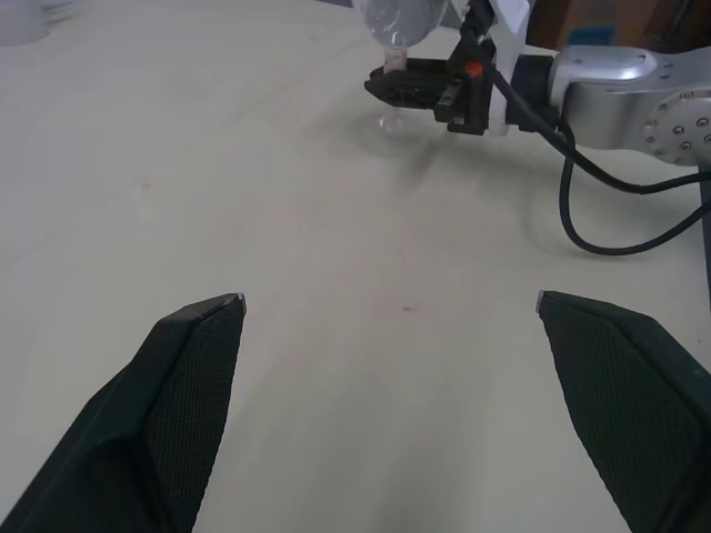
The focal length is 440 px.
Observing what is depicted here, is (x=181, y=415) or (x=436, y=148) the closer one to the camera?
(x=181, y=415)

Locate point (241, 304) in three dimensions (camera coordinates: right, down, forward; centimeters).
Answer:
(-2.6, 0.8, 10.2)

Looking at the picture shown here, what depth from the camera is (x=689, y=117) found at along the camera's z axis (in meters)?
0.259

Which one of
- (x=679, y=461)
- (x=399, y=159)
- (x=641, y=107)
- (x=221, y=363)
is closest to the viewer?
(x=679, y=461)

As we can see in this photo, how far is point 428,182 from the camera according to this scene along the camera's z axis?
351 mm

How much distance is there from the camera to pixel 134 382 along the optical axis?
63mm

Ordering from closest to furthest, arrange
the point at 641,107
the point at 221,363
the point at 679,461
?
the point at 679,461 < the point at 221,363 < the point at 641,107

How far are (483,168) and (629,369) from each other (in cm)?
32.6

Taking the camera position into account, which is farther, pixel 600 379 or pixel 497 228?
pixel 497 228

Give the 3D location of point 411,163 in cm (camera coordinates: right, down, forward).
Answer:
(4.7, -8.8, 36.8)

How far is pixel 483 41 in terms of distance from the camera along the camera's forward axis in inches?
10.77

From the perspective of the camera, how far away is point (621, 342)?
7.2 centimetres

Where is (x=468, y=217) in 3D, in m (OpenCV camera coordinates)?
(0.083, -0.038, 0.325)

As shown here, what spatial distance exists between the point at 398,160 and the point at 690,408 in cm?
33.0

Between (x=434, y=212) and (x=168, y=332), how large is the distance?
0.272 meters

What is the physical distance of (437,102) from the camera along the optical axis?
1.046ft

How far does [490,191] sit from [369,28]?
0.498 ft

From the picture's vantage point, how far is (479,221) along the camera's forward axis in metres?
0.322

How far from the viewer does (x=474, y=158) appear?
0.383 m

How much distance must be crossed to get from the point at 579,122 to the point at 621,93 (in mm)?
28

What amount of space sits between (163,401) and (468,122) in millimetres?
296

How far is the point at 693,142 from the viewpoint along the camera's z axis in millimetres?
268

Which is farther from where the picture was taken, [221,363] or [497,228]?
[497,228]
